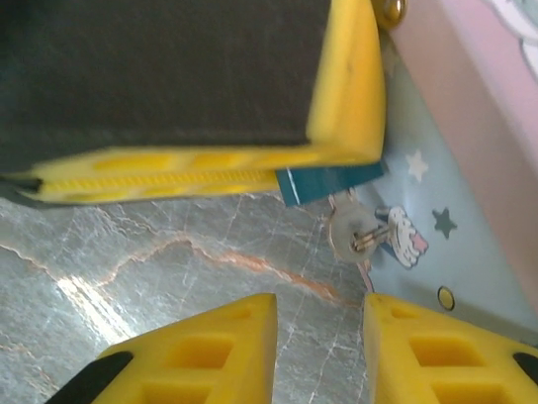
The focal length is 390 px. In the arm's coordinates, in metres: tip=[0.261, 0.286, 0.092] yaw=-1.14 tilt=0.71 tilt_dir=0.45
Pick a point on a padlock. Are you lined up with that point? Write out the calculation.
Padlock: pixel (348, 231)
Spot straight below the gripper: (325, 292)
Error right in the picture ≈ 0.007 m
Error up in the picture ≈ 0.020 m
Picture right, in the arm's axes = (cos(yaw), sin(yaw)) = (cos(-1.14), sin(-1.14)) = (0.418, -0.909)
Picture up, in the arm's axes = (-sin(yaw), cos(yaw)) = (0.909, 0.418)
Move = error right × picture right + error up × picture up = 0.007 × (0.418, -0.909) + 0.020 × (0.909, 0.418) = (0.021, 0.002) m
New position = tip + move = (0.261, 0.286) + (0.021, 0.002) = (0.282, 0.288) m
Length of the move = √(0.021² + 0.002²) = 0.021 m
Lined up (within 0.02 m)? 0.021 ≥ 0.02, so no
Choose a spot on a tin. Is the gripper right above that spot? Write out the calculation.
Tin: pixel (514, 159)
Spot straight below the gripper: (325, 292)
Error right in the picture ≈ 0.031 m
Error up in the picture ≈ 0.027 m
Picture right, in the arm's axes = (cos(yaw), sin(yaw)) = (cos(-1.14), sin(-1.14)) = (0.418, -0.909)
Picture up, in the arm's axes = (-sin(yaw), cos(yaw)) = (0.909, 0.418)
Move = error right × picture right + error up × picture up = 0.031 × (0.418, -0.909) + 0.027 × (0.909, 0.418) = (0.038, -0.017) m
New position = tip + move = (0.261, 0.286) + (0.038, -0.017) = (0.299, 0.269) m
Length of the move = √(0.038² + (-0.017)²) = 0.042 m
Lined up (within 0.02 m)? 0.042 ≥ 0.02, so no
